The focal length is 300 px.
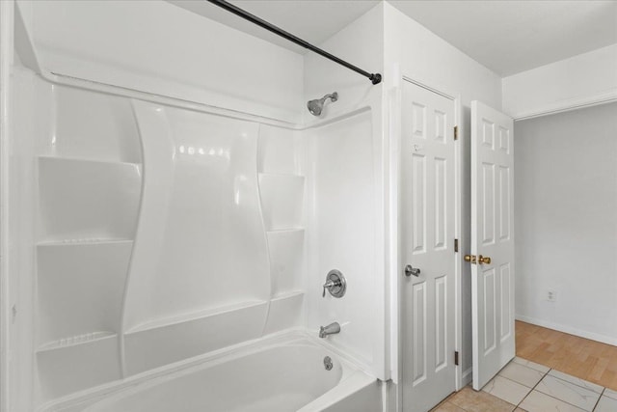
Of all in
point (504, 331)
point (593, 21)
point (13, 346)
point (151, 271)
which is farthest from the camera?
point (504, 331)

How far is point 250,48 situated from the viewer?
1.98 metres

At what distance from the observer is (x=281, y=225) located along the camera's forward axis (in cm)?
210

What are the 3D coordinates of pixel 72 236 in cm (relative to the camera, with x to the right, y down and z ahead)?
(-111, 15, 139)

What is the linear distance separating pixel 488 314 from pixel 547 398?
61 cm

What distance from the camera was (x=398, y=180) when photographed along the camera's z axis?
1.63m

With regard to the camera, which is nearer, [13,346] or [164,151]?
[13,346]

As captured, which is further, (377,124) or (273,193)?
(273,193)

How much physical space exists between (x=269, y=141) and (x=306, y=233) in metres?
0.71

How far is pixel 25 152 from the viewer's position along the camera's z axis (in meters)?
1.21

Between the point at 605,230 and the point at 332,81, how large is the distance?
310 cm

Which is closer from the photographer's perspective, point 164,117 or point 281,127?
point 164,117

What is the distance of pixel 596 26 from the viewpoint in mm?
1892

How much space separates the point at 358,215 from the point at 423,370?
1054 mm

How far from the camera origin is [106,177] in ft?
4.75

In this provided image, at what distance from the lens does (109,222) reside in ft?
4.84

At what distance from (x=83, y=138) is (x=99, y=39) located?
1.65 ft

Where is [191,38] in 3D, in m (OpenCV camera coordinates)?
(-0.69, -0.98, 1.74)

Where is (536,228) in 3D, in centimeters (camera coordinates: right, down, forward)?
(260, 25, 337)

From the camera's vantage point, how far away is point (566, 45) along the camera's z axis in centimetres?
212

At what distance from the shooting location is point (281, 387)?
6.28 feet

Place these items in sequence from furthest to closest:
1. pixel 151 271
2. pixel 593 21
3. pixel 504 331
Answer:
pixel 504 331
pixel 593 21
pixel 151 271

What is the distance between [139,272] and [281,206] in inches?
37.6
